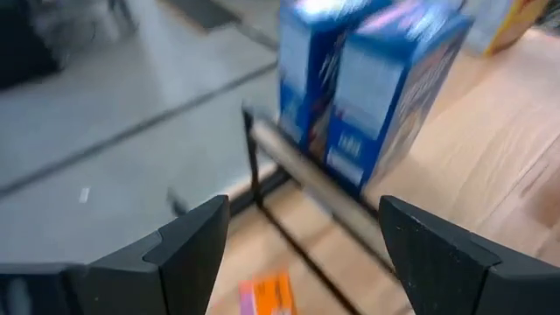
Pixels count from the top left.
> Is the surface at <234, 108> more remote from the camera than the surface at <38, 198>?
yes
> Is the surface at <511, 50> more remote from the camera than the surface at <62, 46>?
no
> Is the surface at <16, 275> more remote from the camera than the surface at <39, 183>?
no
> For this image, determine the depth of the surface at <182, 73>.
approx. 2.08 m
